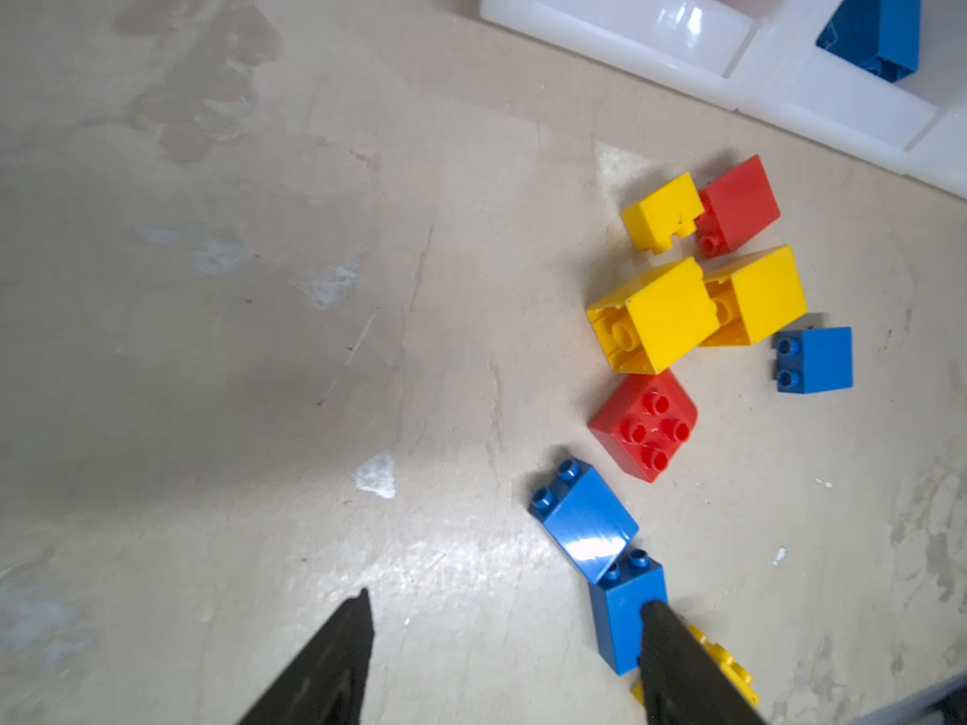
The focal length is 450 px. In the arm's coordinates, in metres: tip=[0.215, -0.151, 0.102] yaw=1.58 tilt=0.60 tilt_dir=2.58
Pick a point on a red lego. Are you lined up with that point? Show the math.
Red lego: at (642, 426)
Spot straight below the gripper: (422, 513)
Offset right in the picture ≈ 0.089 m
Offset up in the picture ≈ 0.032 m
Picture right, in the arm's axes = (cos(yaw), sin(yaw)) = (cos(1.58), sin(1.58)) = (-0.009, 1.000)
Picture up, in the arm's axes = (-sin(yaw), cos(yaw)) = (-1.000, -0.009)
Move = offset right × picture right + offset up × picture up = 0.089 × (-0.009, 1.000) + 0.032 × (-1.000, -0.009) = (-0.033, 0.089) m
Goal = tip + move = (0.215, -0.151) + (-0.033, 0.089) = (0.182, -0.062) m
Distance to move = √((-0.033)² + 0.089²) = 0.095 m
Lined up (within 0.02 m)? 0.095 ≥ 0.02, so no
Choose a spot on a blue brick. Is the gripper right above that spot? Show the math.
Blue brick: at (633, 583)
Spot straight below the gripper: (422, 513)
Offset right in the picture ≈ 0.092 m
Offset up in the picture ≈ -0.035 m
Picture right, in the arm's axes = (cos(yaw), sin(yaw)) = (cos(1.58), sin(1.58)) = (-0.009, 1.000)
Picture up, in the arm's axes = (-sin(yaw), cos(yaw)) = (-1.000, -0.009)
Move = offset right × picture right + offset up × picture up = 0.092 × (-0.009, 1.000) + (-0.035) × (-1.000, -0.009) = (0.034, 0.092) m
Goal = tip + move = (0.215, -0.151) + (0.034, 0.092) = (0.249, -0.059) m
Distance to move = √(0.034² + 0.092²) = 0.098 m
Lined up (within 0.02 m)? 0.098 ≥ 0.02, so no
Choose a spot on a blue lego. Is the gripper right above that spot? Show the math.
Blue lego: at (580, 511)
Spot straight below the gripper: (422, 513)
Offset right in the picture ≈ 0.064 m
Offset up in the picture ≈ -0.002 m
Picture right, in the arm's axes = (cos(yaw), sin(yaw)) = (cos(1.58), sin(1.58)) = (-0.009, 1.000)
Picture up, in the arm's axes = (-sin(yaw), cos(yaw)) = (-1.000, -0.009)
Move = offset right × picture right + offset up × picture up = 0.064 × (-0.009, 1.000) + (-0.002) × (-1.000, -0.009) = (0.001, 0.064) m
Goal = tip + move = (0.215, -0.151) + (0.001, 0.064) = (0.216, -0.087) m
Distance to move = √(0.001² + 0.064²) = 0.064 m
Lined up (within 0.02 m)? 0.064 ≥ 0.02, so no
